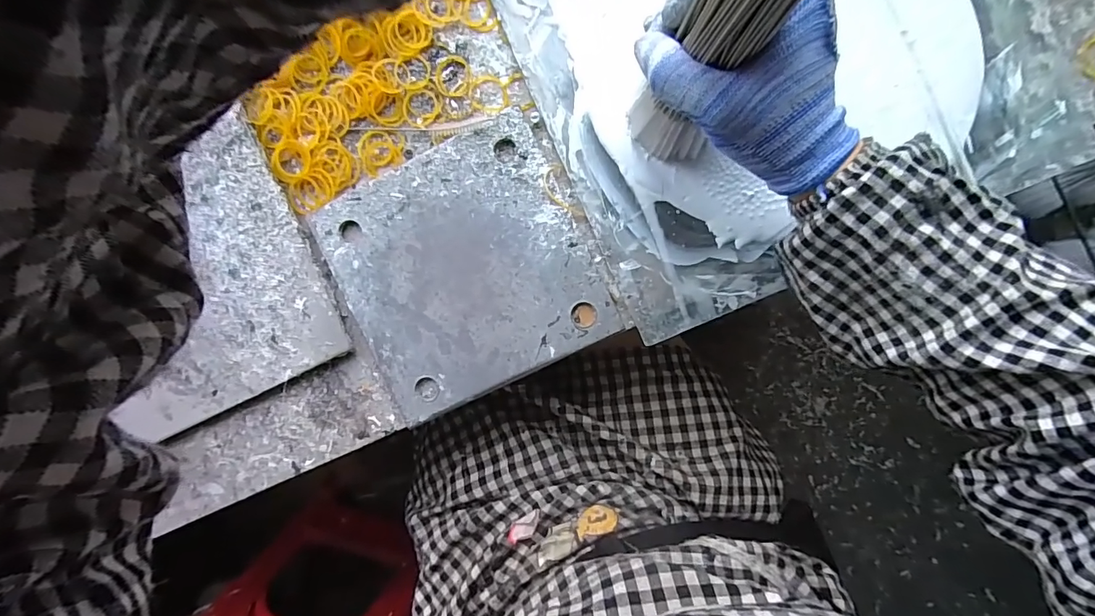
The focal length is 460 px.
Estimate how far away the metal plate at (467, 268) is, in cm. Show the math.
Edges: (356, 326), (572, 215)
True span: about 19.1 cm
Apparent span = sqrt((572 - 356)^2 + (326 - 215)^2) = 243 px
Distance from the camera = focal length * true span / apparent span = 460 * 19.1 / 243 = 36.2 cm
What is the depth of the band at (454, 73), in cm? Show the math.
Edges: (451, 55), (451, 97)
True span: about 3.3 cm
Apparent span = 97 - 55 = 42 px
Distance from the camera = focal length * true span / apparent span = 460 * 3.3 / 42 = 36.1 cm
